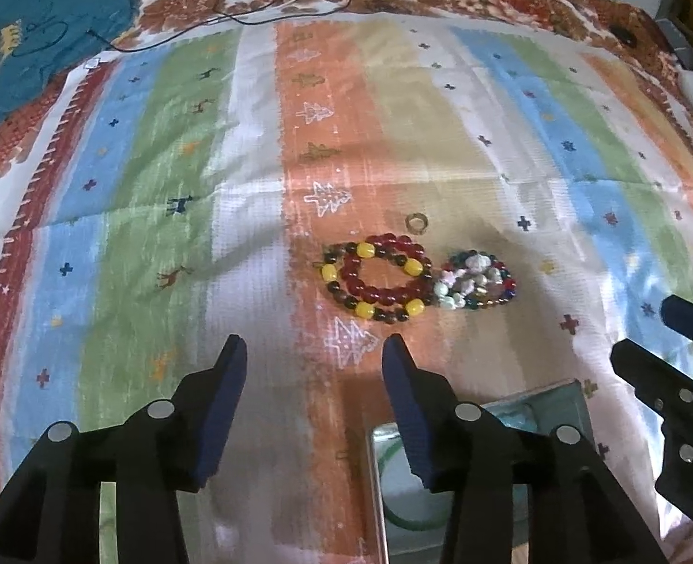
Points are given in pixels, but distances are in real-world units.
What's the spatial distance between the point at column 568, row 456 and the point at column 149, row 65? No need to be exact. Spell it out.
Answer:
Twenty-five inches.
What's the spatial distance between the point at column 104, row 88 and the point at column 80, row 286? No need to be exact. Spell it out.
Answer:
Fifteen inches.
What's the spatial distance between the point at column 69, row 357 and the point at column 214, row 332? No need to be exact. Spell it out.
Answer:
Six inches.
What depth does the camera see the point at column 104, row 88 at? No need to be exact. Spell it out.
Answer:
Sixteen inches.
Which object, the point at column 568, row 456 or the point at column 214, row 332, has more distance to the camera?
Answer:
The point at column 214, row 332.
